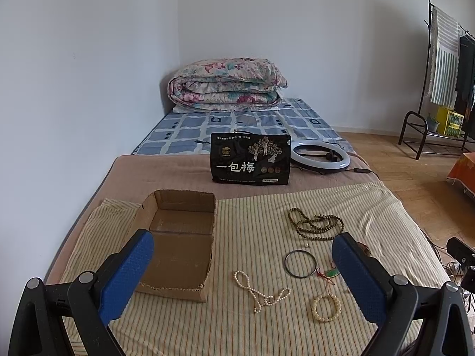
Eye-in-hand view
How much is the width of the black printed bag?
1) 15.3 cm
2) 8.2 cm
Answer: 1)
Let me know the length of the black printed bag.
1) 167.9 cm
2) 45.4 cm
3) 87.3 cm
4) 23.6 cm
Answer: 4)
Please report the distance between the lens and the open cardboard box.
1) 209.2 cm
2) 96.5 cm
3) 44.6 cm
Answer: 3)
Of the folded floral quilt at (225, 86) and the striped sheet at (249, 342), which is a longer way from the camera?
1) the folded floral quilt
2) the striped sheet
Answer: 1)
